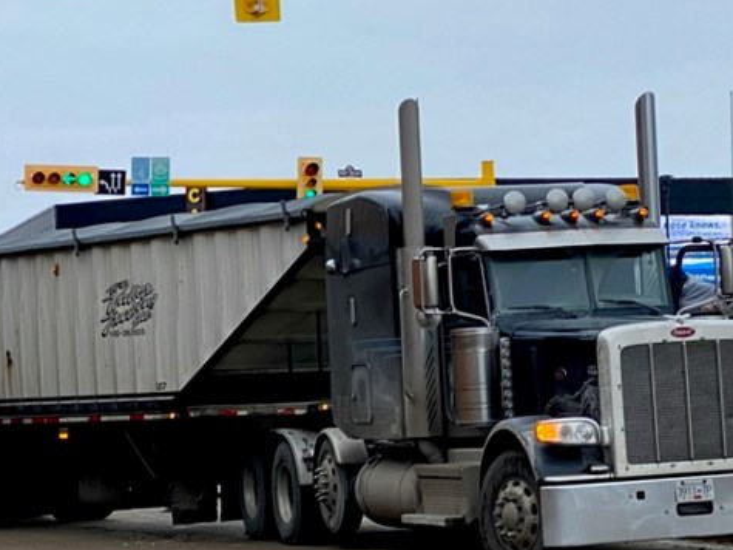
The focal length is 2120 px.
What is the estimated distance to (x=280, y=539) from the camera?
2091 centimetres

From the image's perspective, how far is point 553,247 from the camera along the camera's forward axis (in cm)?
1687

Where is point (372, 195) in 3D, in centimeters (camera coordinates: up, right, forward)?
(68, 5, 1823)

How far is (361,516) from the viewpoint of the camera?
1922 cm

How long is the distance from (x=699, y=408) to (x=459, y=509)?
229 cm

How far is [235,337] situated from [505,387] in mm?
5559

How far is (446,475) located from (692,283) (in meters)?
2.53

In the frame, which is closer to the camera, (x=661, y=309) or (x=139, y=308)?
(x=661, y=309)

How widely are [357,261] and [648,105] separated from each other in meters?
2.84

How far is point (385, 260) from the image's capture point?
59.0ft

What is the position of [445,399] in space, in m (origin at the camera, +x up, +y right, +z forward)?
(-1.00, 0.63, 17.03)

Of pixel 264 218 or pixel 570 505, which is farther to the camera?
pixel 264 218

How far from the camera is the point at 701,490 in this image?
15.3 meters

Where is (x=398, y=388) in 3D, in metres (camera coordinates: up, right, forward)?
(-0.95, 0.27, 17.69)

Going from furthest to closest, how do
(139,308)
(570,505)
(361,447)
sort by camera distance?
(139,308) > (361,447) > (570,505)

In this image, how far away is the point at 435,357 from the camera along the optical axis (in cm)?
1714

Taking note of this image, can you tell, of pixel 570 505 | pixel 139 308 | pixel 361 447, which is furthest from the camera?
pixel 139 308

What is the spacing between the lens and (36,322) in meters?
25.7

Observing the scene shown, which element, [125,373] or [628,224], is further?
[125,373]

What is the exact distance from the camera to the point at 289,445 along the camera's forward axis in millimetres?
20333

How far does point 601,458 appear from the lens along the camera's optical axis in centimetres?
1524

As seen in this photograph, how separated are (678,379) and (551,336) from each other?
1199 millimetres

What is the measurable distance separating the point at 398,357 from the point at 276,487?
3492mm
